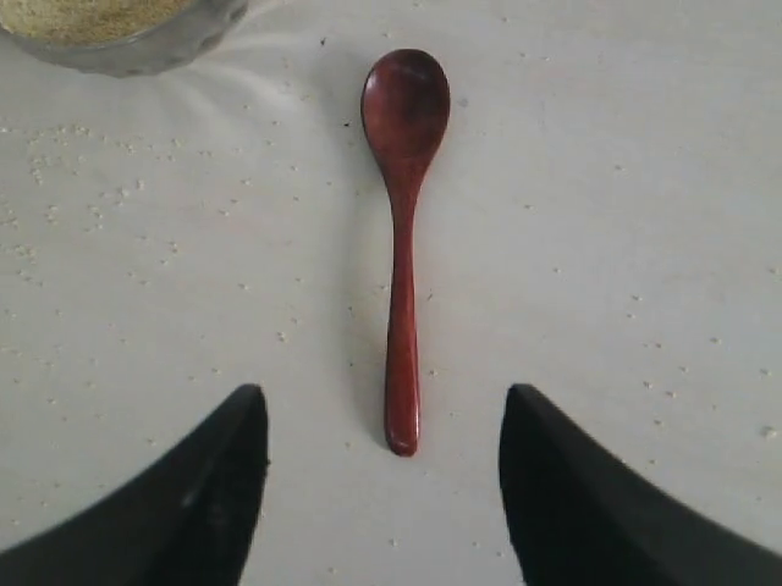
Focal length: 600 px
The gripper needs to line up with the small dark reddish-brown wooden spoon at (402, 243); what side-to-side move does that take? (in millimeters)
9 millimeters to the right.

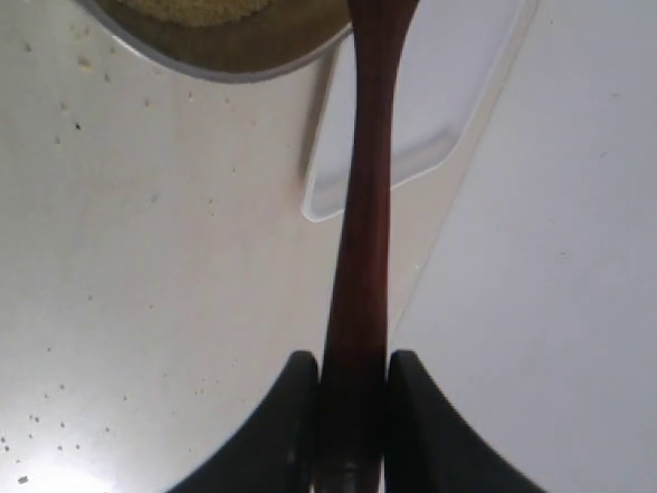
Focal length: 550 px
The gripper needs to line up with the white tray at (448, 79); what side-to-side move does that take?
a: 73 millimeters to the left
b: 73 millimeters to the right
b

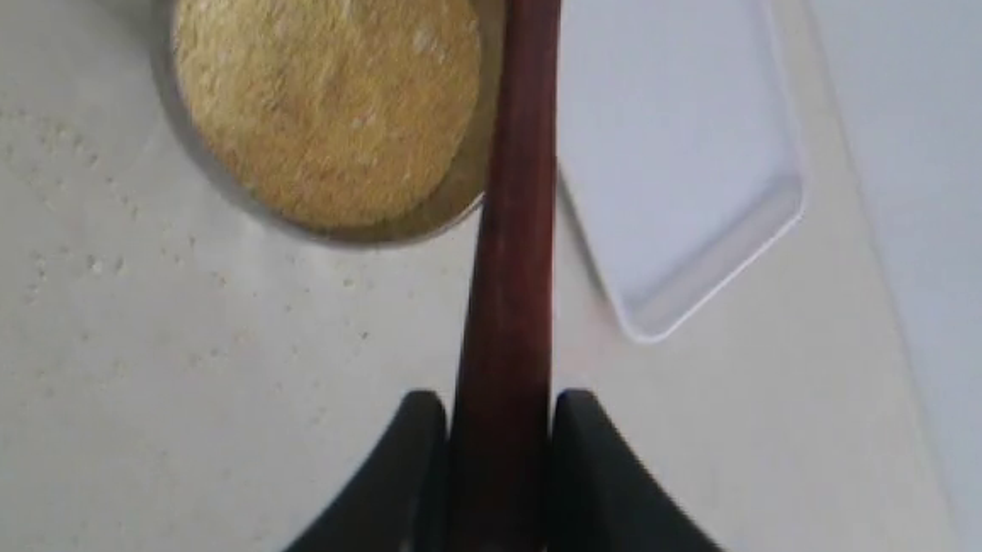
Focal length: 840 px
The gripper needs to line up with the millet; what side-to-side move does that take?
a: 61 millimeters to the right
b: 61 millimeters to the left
b

